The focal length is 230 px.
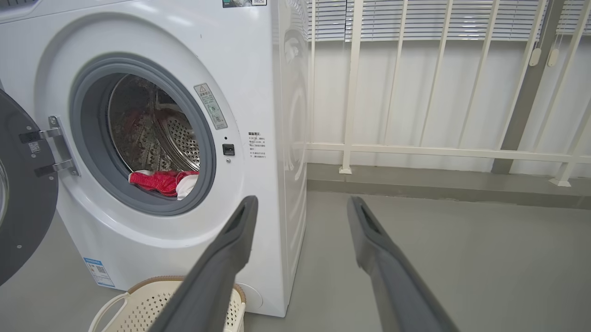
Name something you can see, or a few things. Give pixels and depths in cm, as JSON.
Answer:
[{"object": "white railing", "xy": [437, 69], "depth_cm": 101.5}]

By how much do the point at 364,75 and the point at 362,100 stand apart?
0.120 meters

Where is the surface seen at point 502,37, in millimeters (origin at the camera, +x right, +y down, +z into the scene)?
(919, -563, 937)

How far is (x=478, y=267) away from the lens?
0.696 meters

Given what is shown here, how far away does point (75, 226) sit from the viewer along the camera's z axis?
1.779 ft

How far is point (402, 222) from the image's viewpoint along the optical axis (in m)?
0.952

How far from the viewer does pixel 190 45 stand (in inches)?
13.45

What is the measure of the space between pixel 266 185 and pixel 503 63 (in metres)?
1.309

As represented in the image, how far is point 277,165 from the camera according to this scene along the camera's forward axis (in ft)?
1.292

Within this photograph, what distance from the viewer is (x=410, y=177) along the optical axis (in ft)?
3.964

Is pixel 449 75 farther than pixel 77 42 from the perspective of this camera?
Yes

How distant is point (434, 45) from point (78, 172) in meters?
1.399

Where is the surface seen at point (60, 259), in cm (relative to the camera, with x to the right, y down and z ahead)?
(-82.2, 33.2, 75.4)

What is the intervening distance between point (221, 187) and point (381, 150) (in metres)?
0.956

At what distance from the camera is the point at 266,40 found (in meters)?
0.322

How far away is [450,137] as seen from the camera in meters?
1.178

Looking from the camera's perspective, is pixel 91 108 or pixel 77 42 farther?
pixel 91 108

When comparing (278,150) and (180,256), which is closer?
(278,150)
